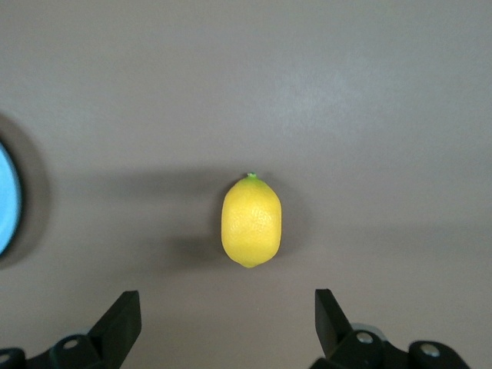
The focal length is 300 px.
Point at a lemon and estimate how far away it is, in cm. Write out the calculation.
Location: (251, 209)
Endpoints: (251, 173), (251, 267)
Size in pixels = 267 - 173 = 94 px
Physical size: about 9.2 cm
Distance from the camera = focal length * physical size / size in pixels = 300 * 9.2 / 94 = 29.4 cm
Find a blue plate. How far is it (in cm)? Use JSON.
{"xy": [11, 196], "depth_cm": 31.6}
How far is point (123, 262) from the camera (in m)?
0.340
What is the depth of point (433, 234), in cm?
32.0
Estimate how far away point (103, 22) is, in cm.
30.0
